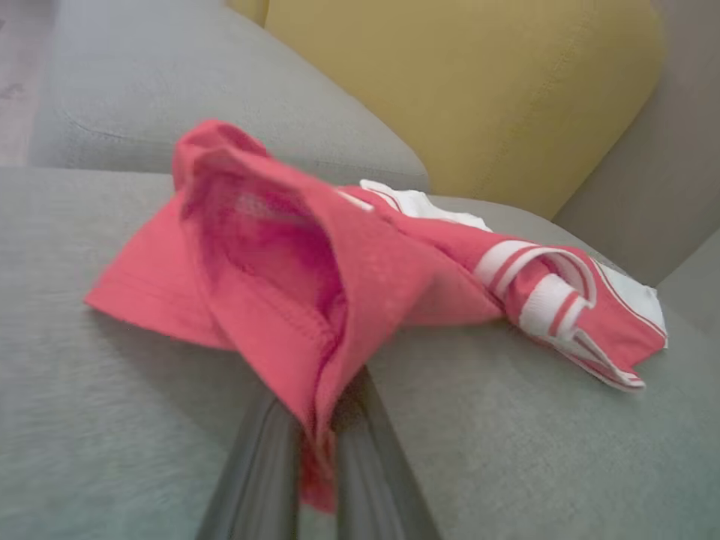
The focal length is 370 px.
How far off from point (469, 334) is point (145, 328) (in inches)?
6.61

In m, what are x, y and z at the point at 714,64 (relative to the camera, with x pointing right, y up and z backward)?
(0.584, 0.340, -0.652)

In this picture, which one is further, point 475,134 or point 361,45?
point 361,45

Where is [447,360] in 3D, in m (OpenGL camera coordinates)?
(0.044, -0.046, -0.190)

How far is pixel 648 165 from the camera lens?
28.72 inches

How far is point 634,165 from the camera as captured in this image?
0.746 meters

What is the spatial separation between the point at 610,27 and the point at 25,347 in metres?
0.740

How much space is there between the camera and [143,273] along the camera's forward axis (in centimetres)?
13.9

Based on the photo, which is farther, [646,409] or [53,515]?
[646,409]

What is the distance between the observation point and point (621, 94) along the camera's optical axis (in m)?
0.642

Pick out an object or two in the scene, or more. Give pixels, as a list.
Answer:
- garment (300,270)

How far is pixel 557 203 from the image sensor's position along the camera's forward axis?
78.9 cm

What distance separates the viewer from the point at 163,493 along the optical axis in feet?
0.313

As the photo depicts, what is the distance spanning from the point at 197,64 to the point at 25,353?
0.528 meters

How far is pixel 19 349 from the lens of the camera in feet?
0.352

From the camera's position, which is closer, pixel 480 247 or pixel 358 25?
pixel 480 247

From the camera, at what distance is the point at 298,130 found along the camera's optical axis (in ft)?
1.621

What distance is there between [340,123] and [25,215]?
470mm
